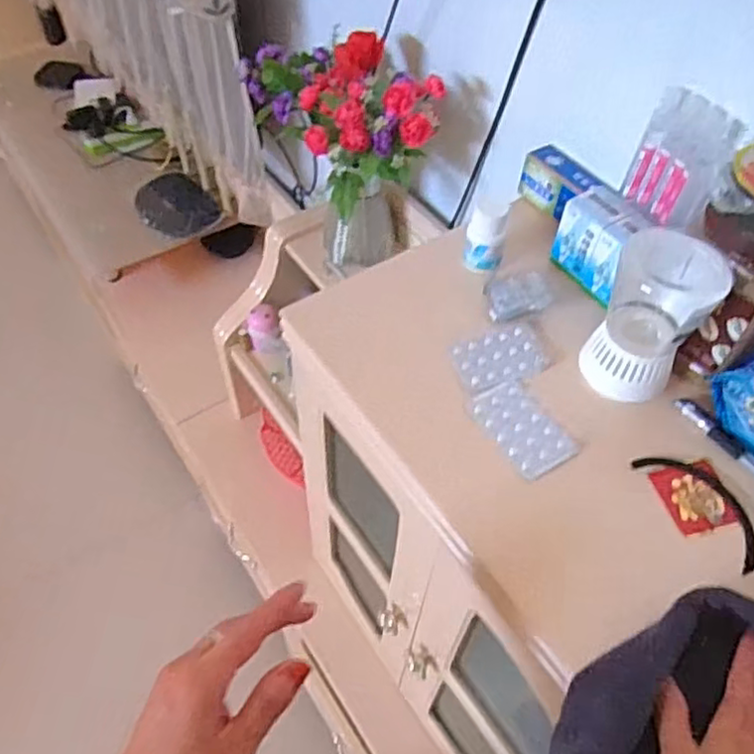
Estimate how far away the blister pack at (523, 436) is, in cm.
54.2
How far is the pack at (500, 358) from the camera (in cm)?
58.3
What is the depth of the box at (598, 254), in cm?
61.7
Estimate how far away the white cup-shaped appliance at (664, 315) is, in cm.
51.2
